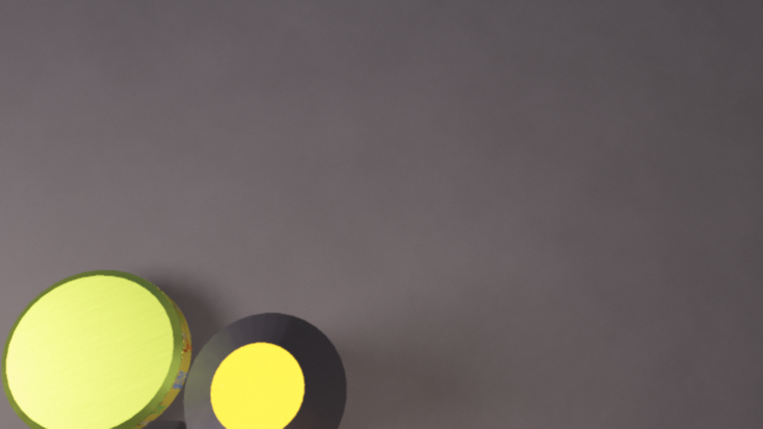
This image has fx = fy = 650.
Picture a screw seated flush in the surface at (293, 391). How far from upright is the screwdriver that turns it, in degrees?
Approximately 0°.
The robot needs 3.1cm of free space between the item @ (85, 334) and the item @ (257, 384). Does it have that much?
No.
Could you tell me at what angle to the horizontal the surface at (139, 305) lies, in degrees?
Approximately 0°.
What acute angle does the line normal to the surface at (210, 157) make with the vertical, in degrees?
Approximately 0°.
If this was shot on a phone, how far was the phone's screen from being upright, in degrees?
Approximately 73°.
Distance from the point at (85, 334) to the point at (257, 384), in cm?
Approximately 16.1cm.
